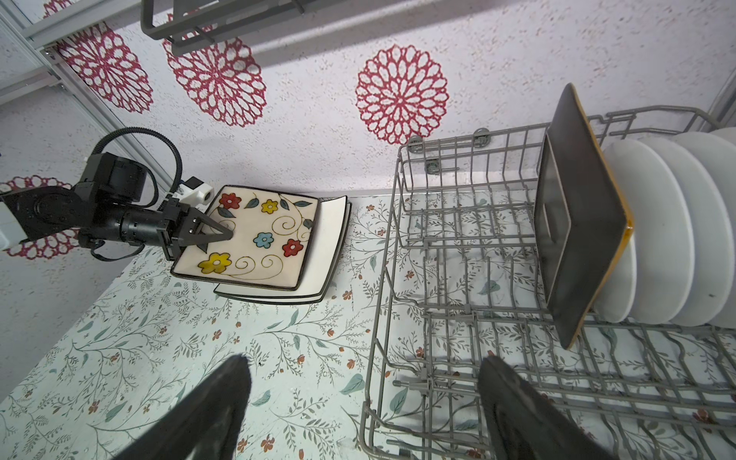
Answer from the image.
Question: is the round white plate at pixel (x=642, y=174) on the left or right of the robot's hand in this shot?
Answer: right

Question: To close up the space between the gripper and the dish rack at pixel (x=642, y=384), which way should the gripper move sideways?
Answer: right

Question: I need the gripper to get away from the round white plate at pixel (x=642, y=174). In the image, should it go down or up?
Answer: down

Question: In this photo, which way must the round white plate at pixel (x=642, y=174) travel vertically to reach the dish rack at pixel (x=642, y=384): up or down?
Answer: down

